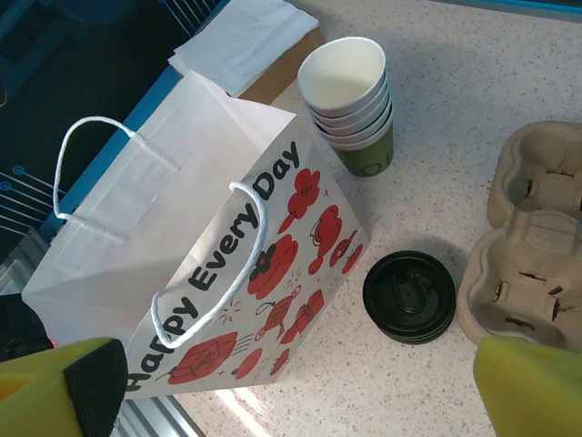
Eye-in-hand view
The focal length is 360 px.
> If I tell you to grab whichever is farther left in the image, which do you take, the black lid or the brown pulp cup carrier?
the black lid
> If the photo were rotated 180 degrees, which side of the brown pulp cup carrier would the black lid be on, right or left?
right
